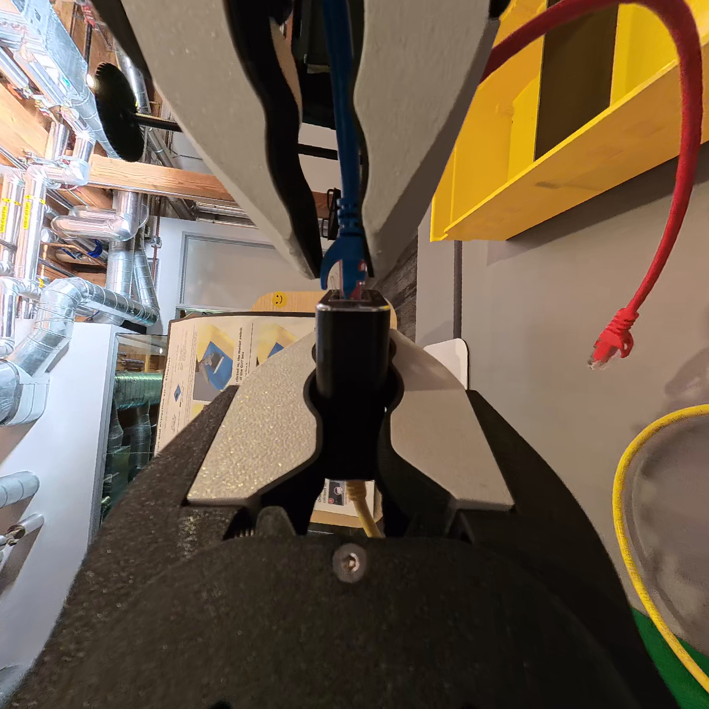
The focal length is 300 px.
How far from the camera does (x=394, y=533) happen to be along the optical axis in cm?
8.2

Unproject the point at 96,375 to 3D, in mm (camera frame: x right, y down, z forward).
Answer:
(-2066, 170, 2386)

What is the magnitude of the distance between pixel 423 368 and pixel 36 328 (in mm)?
3088

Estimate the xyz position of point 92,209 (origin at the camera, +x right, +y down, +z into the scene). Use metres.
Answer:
(-2.477, -1.374, 2.813)

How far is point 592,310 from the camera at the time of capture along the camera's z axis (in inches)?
10.99

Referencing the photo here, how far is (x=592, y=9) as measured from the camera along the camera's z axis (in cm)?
7.7

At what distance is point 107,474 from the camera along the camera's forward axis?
3.030 m

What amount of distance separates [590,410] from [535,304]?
0.425 feet

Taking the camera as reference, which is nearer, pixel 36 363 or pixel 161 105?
pixel 36 363

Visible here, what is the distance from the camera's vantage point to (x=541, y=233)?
0.343 meters

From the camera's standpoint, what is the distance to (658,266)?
164mm

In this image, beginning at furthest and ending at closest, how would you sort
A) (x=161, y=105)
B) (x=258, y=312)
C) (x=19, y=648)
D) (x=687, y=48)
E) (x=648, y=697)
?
(x=161, y=105) → (x=19, y=648) → (x=258, y=312) → (x=687, y=48) → (x=648, y=697)

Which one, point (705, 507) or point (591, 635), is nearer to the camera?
point (591, 635)

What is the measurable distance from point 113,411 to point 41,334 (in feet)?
4.105

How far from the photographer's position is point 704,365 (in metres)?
0.201

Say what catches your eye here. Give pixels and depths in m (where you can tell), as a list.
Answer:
- grey table (556, 307): 0.317 m
- blue plug (345, 261): 0.088 m
- yellow open box (532, 134)
- small black switch (353, 356): 0.086 m
- yellow cord (362, 510)

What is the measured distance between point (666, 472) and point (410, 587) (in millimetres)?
282

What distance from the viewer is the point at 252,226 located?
4413 mm
